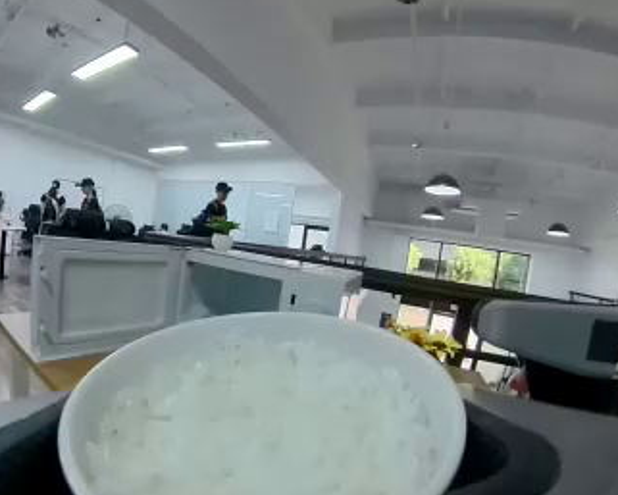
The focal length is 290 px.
1. If you measured from the camera, would point (501, 126) or point (303, 143) be closer? Answer in JSON.
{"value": "point (303, 143)"}
2. If you measured from the camera, would point (235, 124) or point (76, 287) be closer? Answer in JSON.
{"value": "point (76, 287)"}
3. If you measured from the camera, would point (328, 176) or point (395, 241) be closer? Answer in JSON.
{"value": "point (328, 176)"}
4. How far is point (443, 226) from me, looking through this camera (centimetres)? Answer in JSON.
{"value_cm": 634}
5. Using depth, how far is point (501, 126) from point (328, 176) (centimetres)? Answer in JSON.
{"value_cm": 309}
6. How far is point (76, 287) to point (235, 124) (centimetres)? Answer in JSON.
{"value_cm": 520}
7. What is the Euclidean distance between point (443, 226) and point (395, 241) (centimetres)? Answer in JSON.
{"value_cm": 112}
